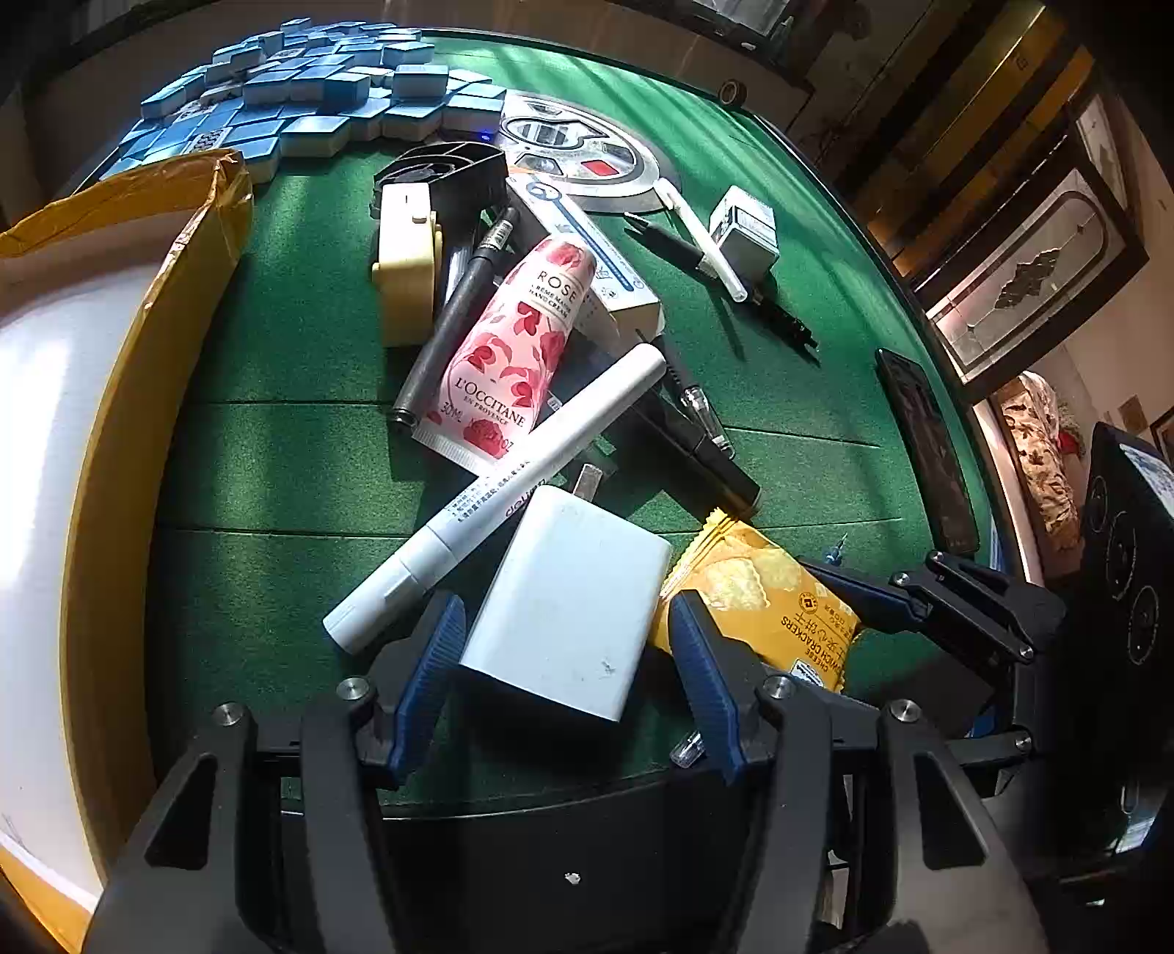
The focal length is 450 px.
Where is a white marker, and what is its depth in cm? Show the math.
Position in the image: (500, 500)
Edges: (479, 477), (513, 514)
Span in the image = sqrt((513 - 479)^2 + (514 - 477)^2) = 50 px
Physical span ≈ 1.2 cm
Depth = focal length * physical span / span in the image = 450 * 1.2 / 50 = 10.8 cm
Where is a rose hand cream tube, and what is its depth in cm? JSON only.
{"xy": [514, 346], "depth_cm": 11.6}
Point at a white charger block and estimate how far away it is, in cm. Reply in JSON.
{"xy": [569, 599], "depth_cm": 10.0}
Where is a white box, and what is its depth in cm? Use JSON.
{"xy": [621, 279], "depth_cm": 13.5}
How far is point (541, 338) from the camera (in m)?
0.119
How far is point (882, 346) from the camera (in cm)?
21.0
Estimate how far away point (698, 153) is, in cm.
25.8
